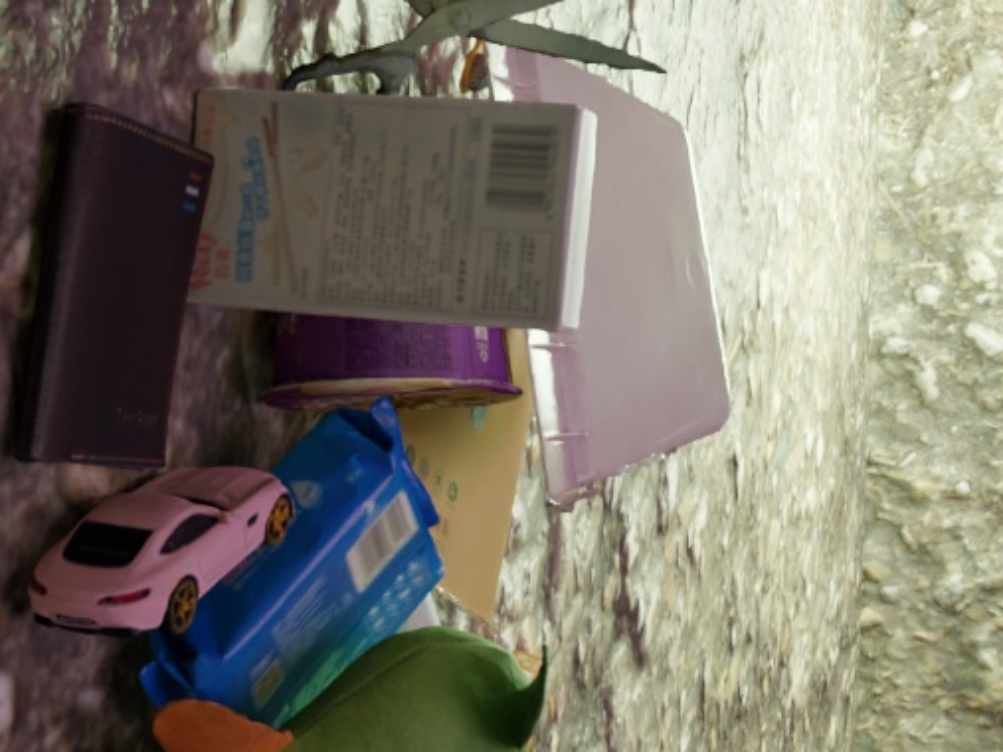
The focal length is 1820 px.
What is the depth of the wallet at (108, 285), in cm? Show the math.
Edges: (131, 118), (88, 466)
True size ~ 12.4 cm
Size in the image = sqrt((131 - 88)**2 + (466 - 118)**2) = 351 px
Distance from the camera = focal length * true size / size in the image = 1820 * 12.4 / 351 = 64.3 cm
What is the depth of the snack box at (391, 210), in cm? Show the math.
Edges: (205, 192), (587, 221)
True size ~ 14.6 cm
Size in the image = sqrt((587 - 205)**2 + (221 - 192)**2) = 383 px
Distance from the camera = focal length * true size / size in the image = 1820 * 14.6 / 383 = 69.4 cm
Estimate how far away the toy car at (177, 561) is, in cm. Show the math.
Edges: (72, 630), (249, 466)
True size ~ 8.6 cm
Size in the image = sqrt((249 - 72)**2 + (630 - 466)**2) = 241 px
Distance from the camera = focal length * true size / size in the image = 1820 * 8.6 / 241 = 64.9 cm
